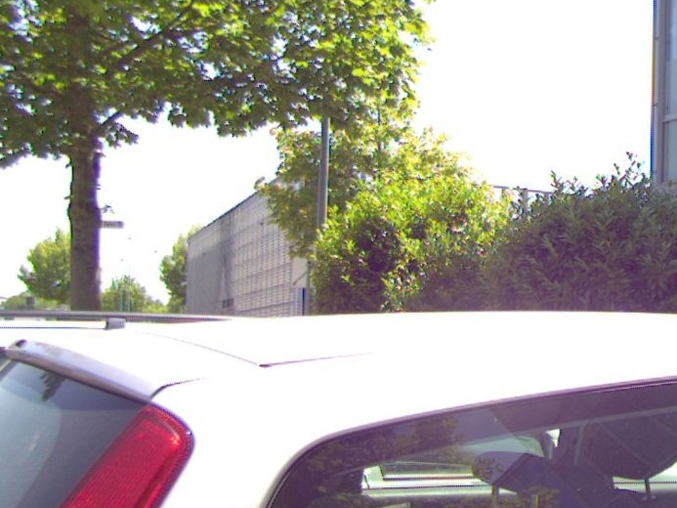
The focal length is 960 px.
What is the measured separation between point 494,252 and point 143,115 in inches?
203

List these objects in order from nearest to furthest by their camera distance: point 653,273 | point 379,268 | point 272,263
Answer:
point 653,273 < point 379,268 < point 272,263

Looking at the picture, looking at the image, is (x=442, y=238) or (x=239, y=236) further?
(x=239, y=236)

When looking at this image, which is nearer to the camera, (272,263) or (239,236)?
(272,263)

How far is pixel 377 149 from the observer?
22.2 meters

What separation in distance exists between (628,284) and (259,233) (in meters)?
44.7

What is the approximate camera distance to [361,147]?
19.4 metres

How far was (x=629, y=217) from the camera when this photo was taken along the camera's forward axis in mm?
8857

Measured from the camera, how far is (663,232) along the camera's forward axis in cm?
901

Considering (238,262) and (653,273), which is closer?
(653,273)

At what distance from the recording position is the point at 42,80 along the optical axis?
31.7 feet

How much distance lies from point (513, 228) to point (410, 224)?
3.42 meters

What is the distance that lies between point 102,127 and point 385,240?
4.36 m

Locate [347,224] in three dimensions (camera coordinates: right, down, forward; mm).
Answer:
(166, -390, 13698)

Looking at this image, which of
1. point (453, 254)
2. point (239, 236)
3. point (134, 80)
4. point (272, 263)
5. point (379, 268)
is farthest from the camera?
point (239, 236)

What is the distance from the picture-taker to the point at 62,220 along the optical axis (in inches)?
387

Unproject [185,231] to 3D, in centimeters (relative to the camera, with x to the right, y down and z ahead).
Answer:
(-1123, -152, 7776)

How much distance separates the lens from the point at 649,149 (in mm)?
13897

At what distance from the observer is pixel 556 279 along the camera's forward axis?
29.8 feet

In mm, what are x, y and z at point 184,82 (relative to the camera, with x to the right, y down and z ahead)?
(-1261, -1393, 8851)

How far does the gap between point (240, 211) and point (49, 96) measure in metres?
48.4

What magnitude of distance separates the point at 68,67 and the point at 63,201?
133cm

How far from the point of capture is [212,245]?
66235 millimetres
